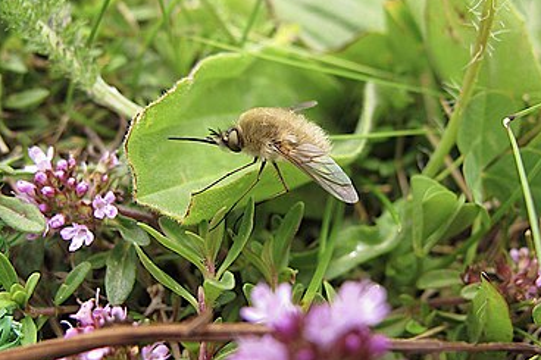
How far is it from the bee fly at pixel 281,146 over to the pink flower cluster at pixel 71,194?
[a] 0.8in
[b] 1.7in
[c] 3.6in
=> a
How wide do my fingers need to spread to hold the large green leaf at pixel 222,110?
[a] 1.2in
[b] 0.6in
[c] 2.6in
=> b
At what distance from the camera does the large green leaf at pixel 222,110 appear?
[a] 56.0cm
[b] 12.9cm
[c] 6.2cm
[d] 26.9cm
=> b
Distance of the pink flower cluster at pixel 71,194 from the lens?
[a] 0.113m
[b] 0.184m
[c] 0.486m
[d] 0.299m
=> a
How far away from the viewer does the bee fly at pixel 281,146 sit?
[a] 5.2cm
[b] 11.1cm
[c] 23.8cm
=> b
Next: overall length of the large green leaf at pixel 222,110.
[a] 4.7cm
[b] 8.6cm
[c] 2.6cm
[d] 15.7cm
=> c
